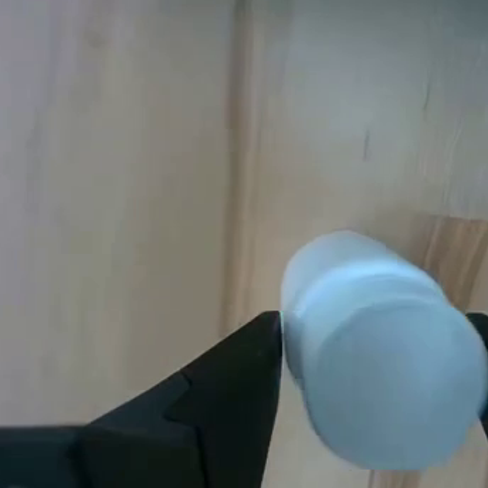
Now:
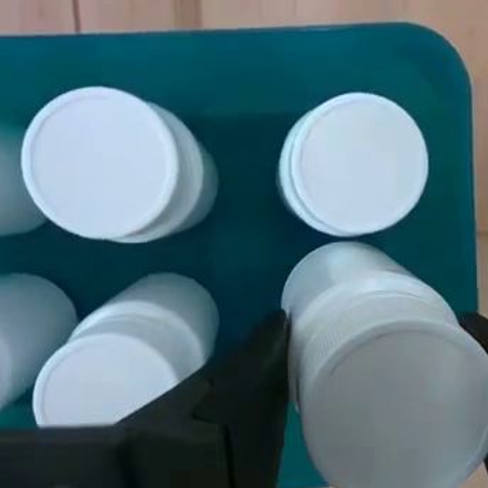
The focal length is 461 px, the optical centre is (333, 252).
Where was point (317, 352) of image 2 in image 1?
moved
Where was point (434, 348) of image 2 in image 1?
moved
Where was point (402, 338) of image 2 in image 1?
moved
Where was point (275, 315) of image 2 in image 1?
on the gripper
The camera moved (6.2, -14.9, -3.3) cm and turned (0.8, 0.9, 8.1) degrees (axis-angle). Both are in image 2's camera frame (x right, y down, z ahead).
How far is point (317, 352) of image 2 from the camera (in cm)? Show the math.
Match in image 1: it moved, so can't triangulate
Depth by eye ≈ 8.1 cm
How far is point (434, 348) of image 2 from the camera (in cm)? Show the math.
Match in image 1: it moved, so can't triangulate
Depth by eye ≈ 7.8 cm
